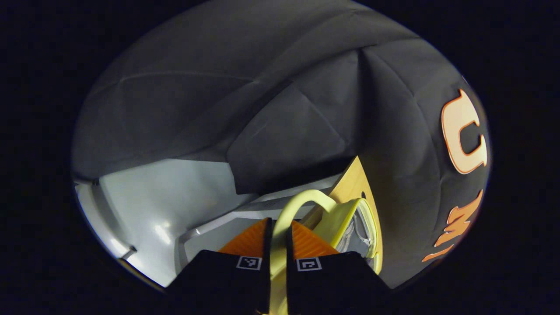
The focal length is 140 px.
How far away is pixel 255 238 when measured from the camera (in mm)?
97

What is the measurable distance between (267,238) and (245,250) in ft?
0.081

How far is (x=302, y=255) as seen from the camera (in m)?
0.076

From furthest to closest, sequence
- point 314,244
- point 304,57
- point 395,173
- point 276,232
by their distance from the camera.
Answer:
point 395,173, point 304,57, point 276,232, point 314,244

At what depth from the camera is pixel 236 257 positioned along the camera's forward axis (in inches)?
2.48

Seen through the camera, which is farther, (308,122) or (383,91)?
(308,122)

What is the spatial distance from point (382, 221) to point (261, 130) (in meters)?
0.870

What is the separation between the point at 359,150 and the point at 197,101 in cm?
67.7

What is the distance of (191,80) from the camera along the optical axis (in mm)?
263

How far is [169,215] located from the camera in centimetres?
58.5

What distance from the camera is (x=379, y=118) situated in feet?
1.414

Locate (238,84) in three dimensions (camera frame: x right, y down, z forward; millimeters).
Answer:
(-130, -273, 369)

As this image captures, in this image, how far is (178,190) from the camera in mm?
682

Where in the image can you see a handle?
(297, 204)

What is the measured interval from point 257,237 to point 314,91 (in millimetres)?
574

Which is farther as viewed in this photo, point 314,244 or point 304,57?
point 304,57

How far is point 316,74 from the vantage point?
1.397ft

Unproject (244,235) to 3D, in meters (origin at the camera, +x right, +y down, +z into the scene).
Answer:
(-0.030, 0.073, 0.101)
